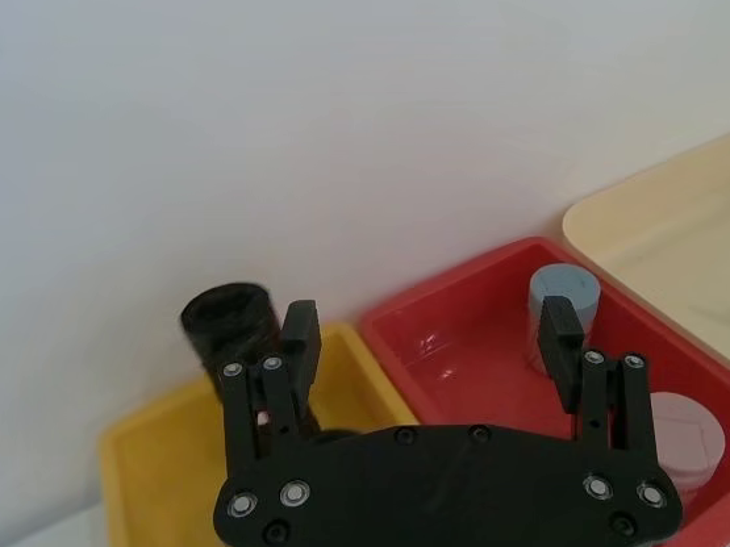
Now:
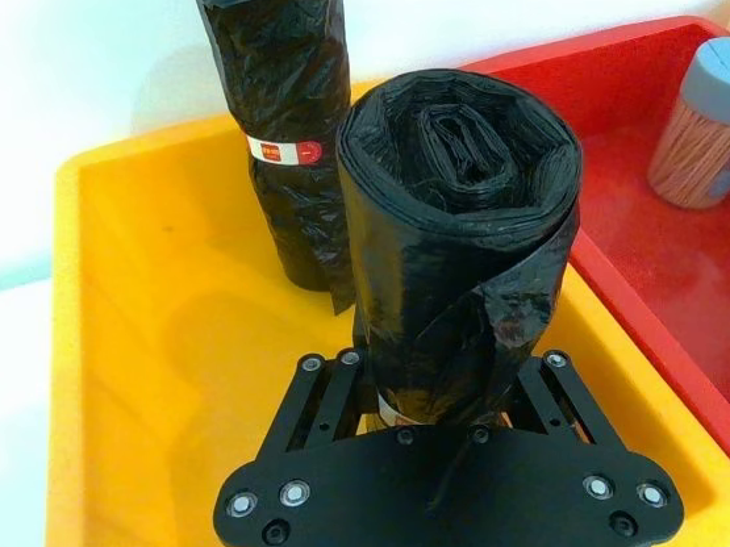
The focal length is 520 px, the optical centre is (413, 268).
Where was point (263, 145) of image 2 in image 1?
hidden
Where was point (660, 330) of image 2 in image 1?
hidden
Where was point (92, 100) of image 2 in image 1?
[116, 387]
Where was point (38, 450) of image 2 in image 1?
out of view
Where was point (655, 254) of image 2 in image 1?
[535, 421]
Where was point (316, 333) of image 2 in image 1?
hidden
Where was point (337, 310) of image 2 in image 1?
hidden
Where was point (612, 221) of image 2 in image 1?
[503, 398]
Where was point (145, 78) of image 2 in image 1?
[152, 365]
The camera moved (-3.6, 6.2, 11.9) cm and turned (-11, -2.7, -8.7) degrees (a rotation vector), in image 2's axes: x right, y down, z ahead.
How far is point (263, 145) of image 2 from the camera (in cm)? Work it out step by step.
In image 1: hidden, so can't triangulate
Estimated depth ≈ 20.3 cm
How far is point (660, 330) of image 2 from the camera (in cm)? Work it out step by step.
In image 1: hidden, so can't triangulate
Estimated depth ≈ 16.6 cm
